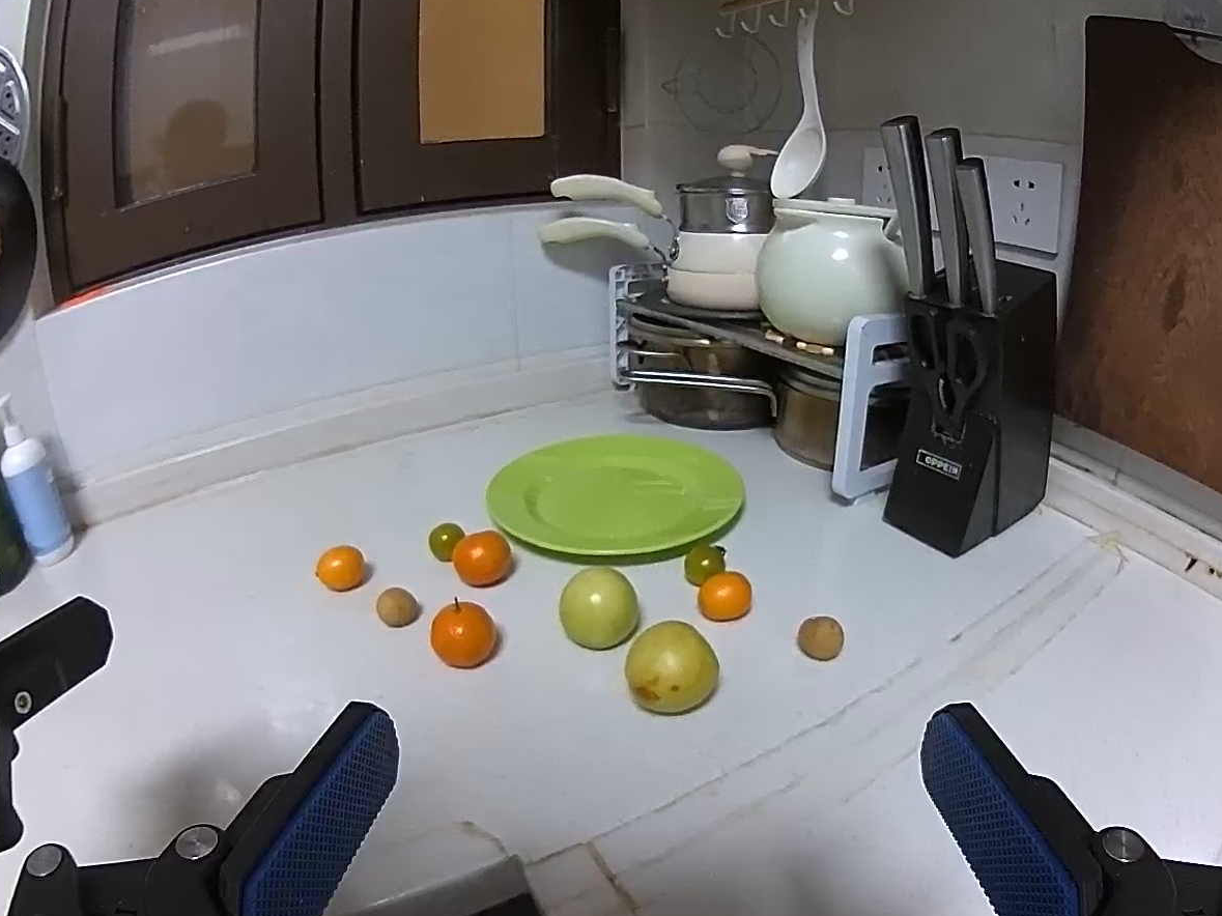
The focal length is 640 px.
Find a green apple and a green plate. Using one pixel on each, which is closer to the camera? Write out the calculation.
Green apple: at (596, 605), depth ≈ 37.3 cm
Green plate: at (601, 492), depth ≈ 56.2 cm
Comparison: 37.3 < 56.2
Closer: green apple
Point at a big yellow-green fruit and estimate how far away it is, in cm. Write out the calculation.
Position in the image: (671, 665)
Edges: (630, 691), (709, 646)
Size in pixels = √((709 − 630)² + (691 − 646)²) = 91 px
Actual size ≈ 4.8 cm
Depth = focal length × actual size ÷ size in pixels = 640 × 4.8 ÷ 91 = 33.8 cm
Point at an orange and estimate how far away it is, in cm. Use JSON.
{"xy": [463, 633], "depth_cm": 35.7}
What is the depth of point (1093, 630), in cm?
38.7
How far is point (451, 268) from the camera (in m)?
0.666
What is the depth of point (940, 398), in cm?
45.1
